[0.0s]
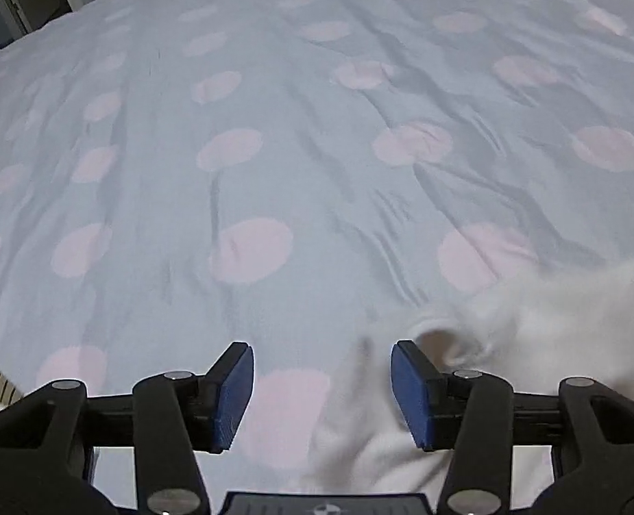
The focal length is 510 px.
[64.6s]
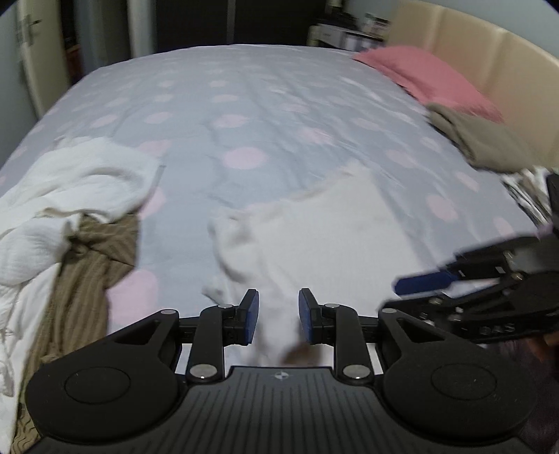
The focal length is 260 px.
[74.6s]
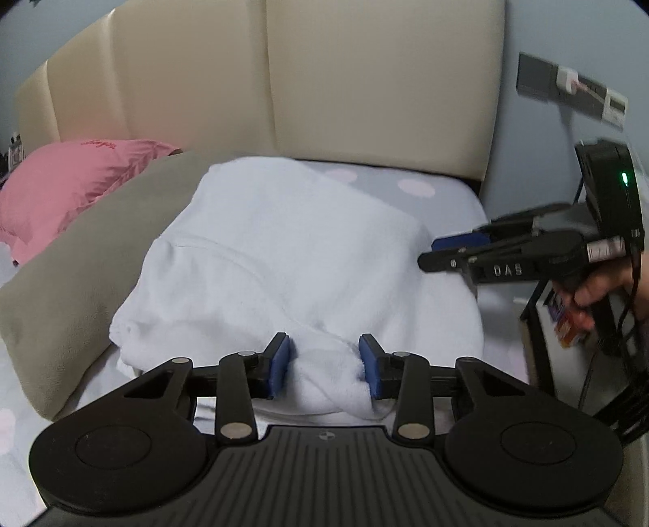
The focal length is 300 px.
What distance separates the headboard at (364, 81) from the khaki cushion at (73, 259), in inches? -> About 20.8 in.
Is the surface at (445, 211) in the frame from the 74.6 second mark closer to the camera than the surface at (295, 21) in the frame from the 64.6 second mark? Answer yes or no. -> Yes.
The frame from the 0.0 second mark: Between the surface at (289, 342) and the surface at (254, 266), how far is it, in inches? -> About 3.1 in.
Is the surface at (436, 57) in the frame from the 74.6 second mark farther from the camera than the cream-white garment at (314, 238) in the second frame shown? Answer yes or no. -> Yes.
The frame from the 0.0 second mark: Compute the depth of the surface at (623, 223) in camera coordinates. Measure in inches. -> About 13.0 in.
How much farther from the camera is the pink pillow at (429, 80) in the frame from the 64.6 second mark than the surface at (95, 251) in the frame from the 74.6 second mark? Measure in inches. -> 23.0 in.
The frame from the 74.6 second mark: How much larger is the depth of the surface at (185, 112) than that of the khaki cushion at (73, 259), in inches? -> About 13.7 in.
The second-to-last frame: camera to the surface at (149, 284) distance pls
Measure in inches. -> About 10.3 in.
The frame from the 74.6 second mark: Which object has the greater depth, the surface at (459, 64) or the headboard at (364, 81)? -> The headboard at (364, 81).
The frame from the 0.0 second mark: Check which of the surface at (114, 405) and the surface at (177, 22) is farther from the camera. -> The surface at (177, 22).
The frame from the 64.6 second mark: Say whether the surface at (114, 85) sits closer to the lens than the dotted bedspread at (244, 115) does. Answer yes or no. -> No.
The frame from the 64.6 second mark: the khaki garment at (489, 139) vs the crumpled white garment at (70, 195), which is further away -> The khaki garment.
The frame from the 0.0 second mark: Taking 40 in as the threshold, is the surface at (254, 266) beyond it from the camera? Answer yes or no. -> No.
